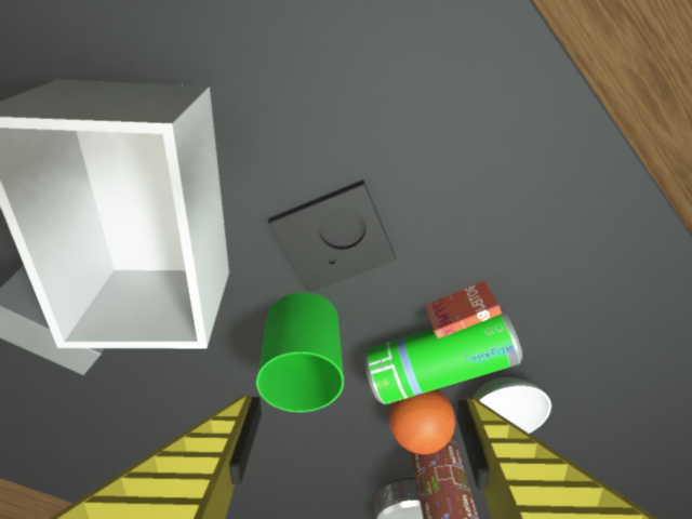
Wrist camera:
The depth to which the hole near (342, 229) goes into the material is 0.005 metres.
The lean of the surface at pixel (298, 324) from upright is 1 deg.
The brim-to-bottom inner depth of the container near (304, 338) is 0.071 metres.
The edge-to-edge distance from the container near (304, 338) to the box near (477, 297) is 0.081 metres.
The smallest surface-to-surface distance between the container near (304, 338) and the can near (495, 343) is 0.030 metres.
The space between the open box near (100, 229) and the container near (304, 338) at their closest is 0.048 metres.
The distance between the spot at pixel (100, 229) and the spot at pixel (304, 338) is 0.177 metres.
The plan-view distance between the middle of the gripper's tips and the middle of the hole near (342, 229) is 0.069 metres.
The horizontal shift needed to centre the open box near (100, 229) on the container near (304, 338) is 0.170 metres.
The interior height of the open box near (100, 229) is 0.085 metres.
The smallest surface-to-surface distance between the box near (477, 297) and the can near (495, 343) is 0.006 metres.
